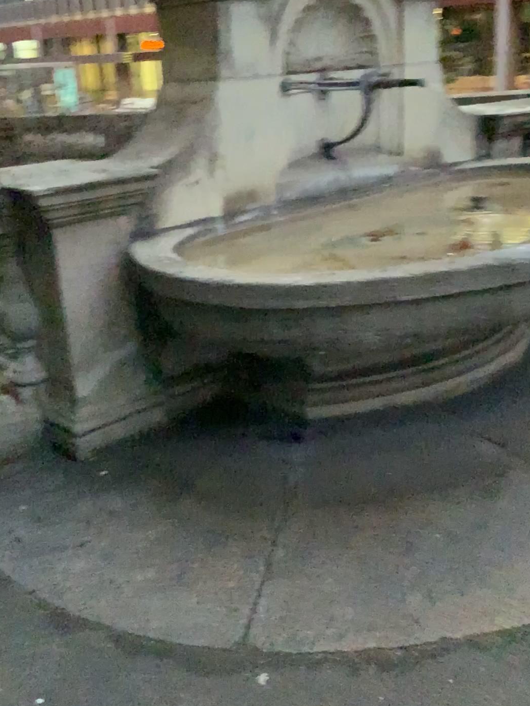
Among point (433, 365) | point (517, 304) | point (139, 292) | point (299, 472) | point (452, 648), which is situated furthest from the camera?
point (433, 365)

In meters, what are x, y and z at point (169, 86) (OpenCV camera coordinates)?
(-0.41, -1.15, 3.51)

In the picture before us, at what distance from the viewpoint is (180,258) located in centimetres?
332

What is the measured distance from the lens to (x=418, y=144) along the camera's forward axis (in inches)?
170

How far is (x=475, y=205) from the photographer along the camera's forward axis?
457 cm

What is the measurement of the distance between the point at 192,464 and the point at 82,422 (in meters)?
0.46

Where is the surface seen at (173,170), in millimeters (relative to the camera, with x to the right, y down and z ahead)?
(-363, -725, 3228)

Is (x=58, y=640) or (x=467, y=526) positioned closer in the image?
(x=58, y=640)

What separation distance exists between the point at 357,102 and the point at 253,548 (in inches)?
96.7

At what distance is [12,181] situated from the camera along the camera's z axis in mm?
2852

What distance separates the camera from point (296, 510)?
2.74 metres

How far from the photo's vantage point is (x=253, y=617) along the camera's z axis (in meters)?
2.24

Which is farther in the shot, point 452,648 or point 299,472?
point 299,472

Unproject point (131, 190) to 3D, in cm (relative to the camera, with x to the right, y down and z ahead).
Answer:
(-51, -63, 313)

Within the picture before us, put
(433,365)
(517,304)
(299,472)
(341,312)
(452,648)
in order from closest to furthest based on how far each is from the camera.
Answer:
1. (452,648)
2. (341,312)
3. (517,304)
4. (299,472)
5. (433,365)

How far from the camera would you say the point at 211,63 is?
337 cm

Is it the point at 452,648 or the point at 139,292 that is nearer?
the point at 452,648

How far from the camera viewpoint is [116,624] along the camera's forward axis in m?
2.25

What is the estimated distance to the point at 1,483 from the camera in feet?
9.95

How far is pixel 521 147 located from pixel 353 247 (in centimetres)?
152

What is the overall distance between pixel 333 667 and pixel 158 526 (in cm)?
86

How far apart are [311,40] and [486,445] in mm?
1993

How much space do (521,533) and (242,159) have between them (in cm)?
192
